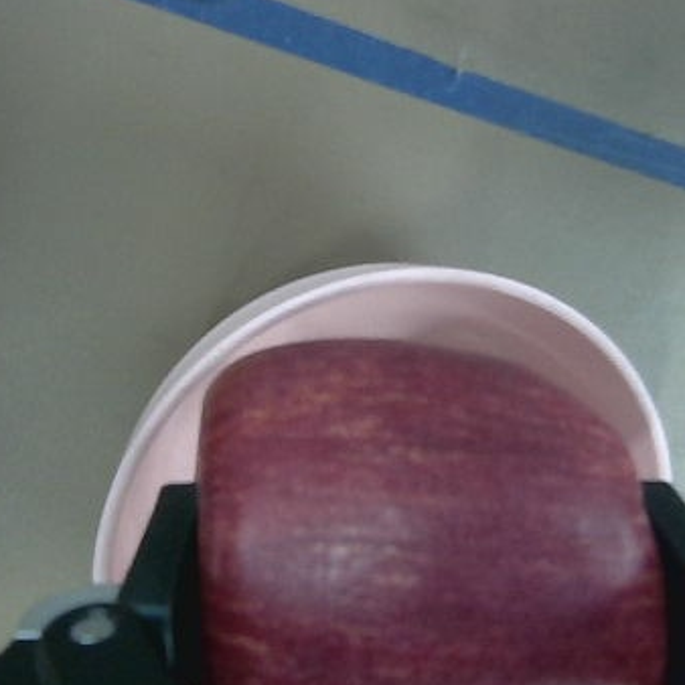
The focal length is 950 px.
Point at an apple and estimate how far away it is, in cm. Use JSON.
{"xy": [432, 582], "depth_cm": 11.9}
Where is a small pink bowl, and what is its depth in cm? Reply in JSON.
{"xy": [477, 313], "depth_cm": 22.6}
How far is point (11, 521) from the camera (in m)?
0.225
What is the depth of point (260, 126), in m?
0.215
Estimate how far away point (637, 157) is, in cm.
24.1
